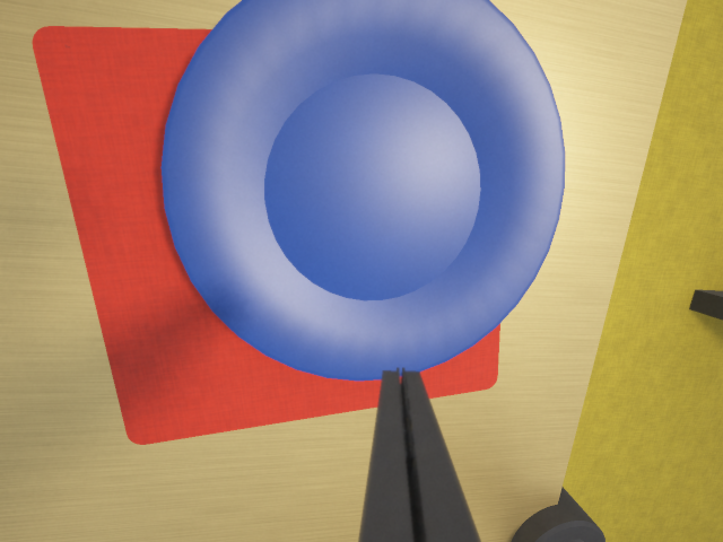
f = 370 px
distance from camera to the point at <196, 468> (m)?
Maybe 0.268 meters.

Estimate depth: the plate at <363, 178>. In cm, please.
Approximately 23.6 centimeters.

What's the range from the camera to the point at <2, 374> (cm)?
Roughly 22.7 centimeters.

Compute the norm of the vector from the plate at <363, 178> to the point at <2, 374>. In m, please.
They're about 0.255 meters apart.

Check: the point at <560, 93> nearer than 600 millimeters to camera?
yep

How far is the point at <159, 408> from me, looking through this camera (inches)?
Looks like 9.9 inches.

